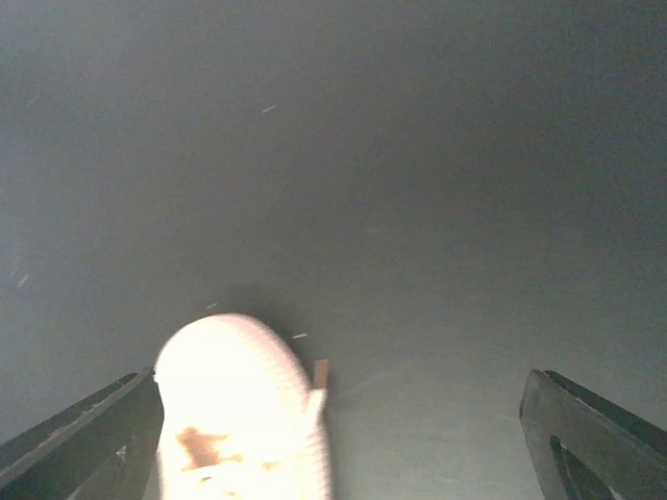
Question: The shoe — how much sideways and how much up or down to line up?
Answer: 0.051 metres to the left, 0.120 metres down.

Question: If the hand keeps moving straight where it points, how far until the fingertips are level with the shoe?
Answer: ~0.085 metres.

